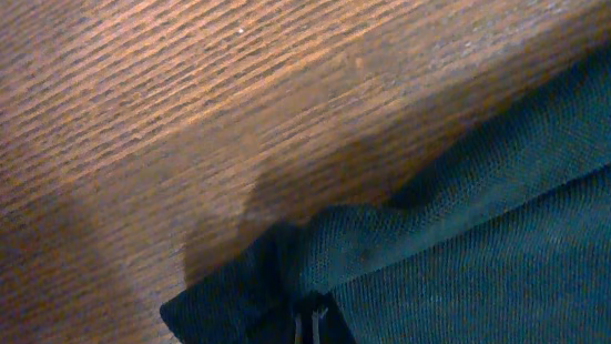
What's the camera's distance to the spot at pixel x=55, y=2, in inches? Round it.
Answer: 4 in
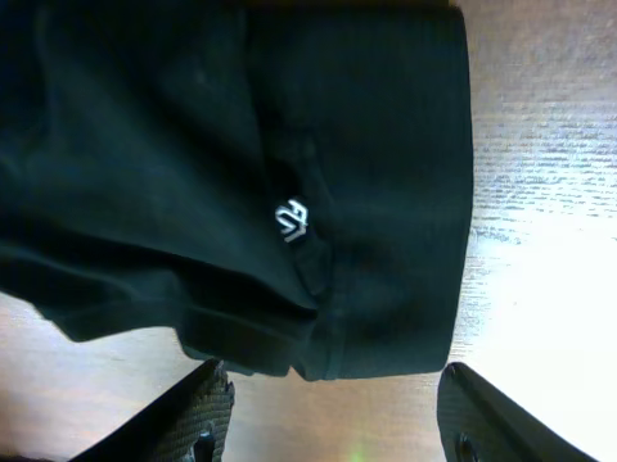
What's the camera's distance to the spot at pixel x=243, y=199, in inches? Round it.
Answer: 6 in
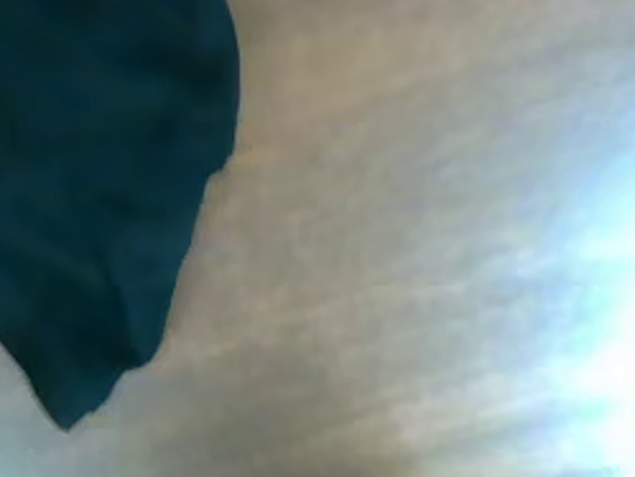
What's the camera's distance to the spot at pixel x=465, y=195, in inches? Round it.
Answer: 14 in
